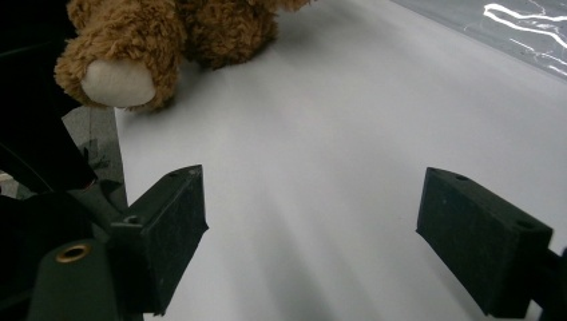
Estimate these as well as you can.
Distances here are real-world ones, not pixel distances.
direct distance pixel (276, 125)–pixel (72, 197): 295 mm
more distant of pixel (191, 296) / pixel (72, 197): Pixel (72, 197)
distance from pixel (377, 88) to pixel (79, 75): 208 mm
